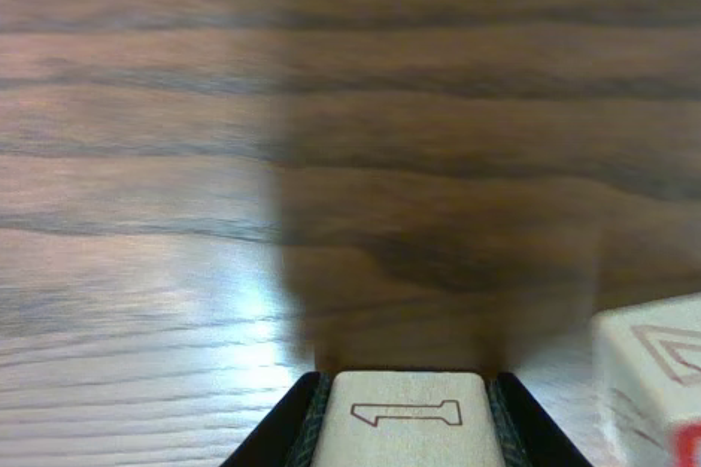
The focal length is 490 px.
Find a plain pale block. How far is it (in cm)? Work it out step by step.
Pixel: (406, 437)
Opposite edges: (321, 433), (494, 433)
Size in pixels = 494 − 321 = 173 px
Actual size ≈ 2.8 cm
Depth = focal length × actual size / size in pixels = 490 × 2.8 / 173 = 7.9 cm
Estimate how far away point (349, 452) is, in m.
0.073
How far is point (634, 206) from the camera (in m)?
0.086
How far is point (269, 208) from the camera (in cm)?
8.7
